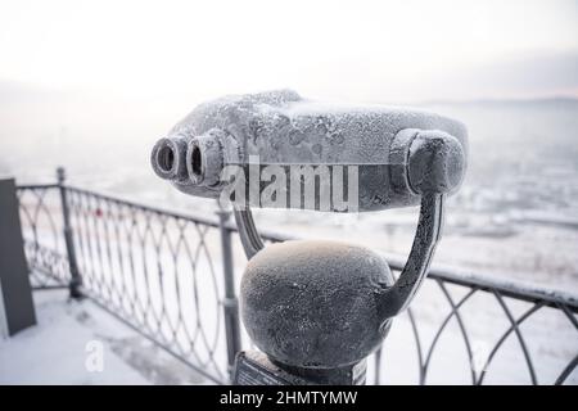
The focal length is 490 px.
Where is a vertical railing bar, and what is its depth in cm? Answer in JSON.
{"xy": [229, 292], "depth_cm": 298.3}
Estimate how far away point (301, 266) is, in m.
1.704
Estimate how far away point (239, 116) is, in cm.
146.5
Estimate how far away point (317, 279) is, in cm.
165.5
